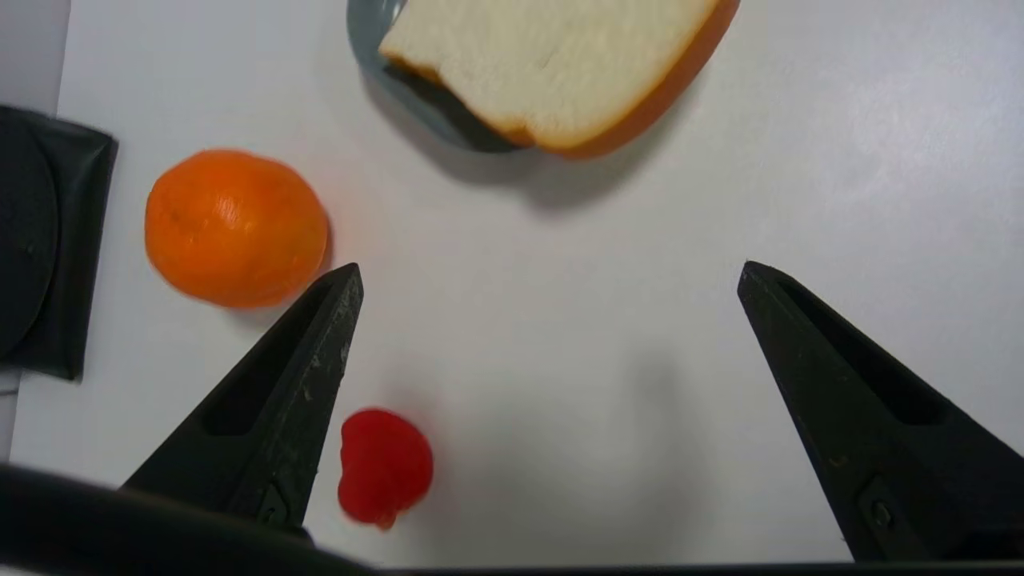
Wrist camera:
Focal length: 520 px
Input: I need the width of the small red toy at (384, 468). (in m) Roughly is fine.
Output: 0.04
Input: How far into the scene is the small red toy at (384, 468), counting from the camera, in m? Roughly is fine.
Output: 0.23
